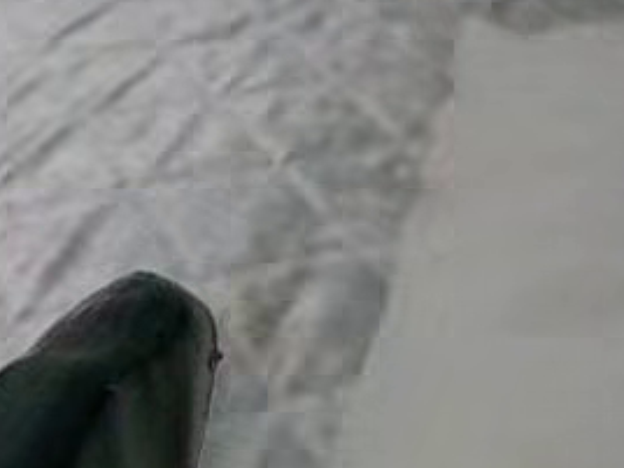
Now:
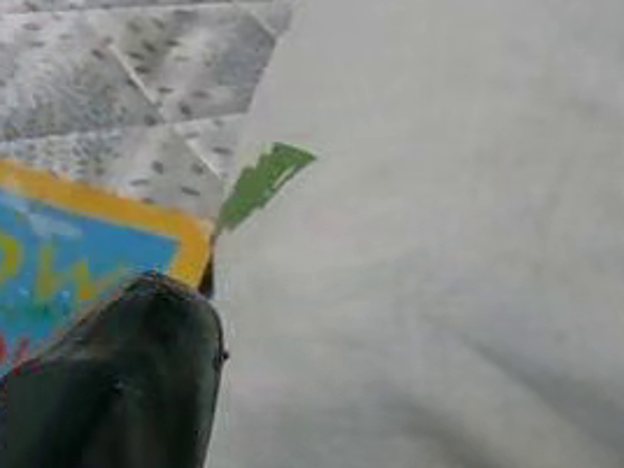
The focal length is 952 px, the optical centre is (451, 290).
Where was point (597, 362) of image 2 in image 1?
out of view
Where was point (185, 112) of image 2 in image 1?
[294, 390]
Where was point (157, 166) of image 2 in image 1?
[262, 462]
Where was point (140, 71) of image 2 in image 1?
[255, 343]
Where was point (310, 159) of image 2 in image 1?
out of view
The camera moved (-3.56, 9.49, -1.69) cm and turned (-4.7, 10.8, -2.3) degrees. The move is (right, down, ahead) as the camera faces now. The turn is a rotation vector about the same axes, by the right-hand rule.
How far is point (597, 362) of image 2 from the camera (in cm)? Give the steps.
In image 1: out of view, so can't triangulate
Depth by eye ≈ 22.4 cm
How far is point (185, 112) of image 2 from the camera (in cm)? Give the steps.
In image 1: (294, 390)
Lens distortion: small
With the camera's turn undone = (294, 390) rotated by (4.7, -10.8, 2.3) degrees = (100, 304)
Shift in y = 304 - 112 = 192 px
Pixels from centre = 304 - 290 = 14 px
Depth = (focal length · move down - pixels from centre · move ahead) / shift = (952 · 9.49 - 14 · (-1.69)) / 192 = (9034.48 - (-23.66)) / 192 = 9058.14 / 192 = 47.2 cm
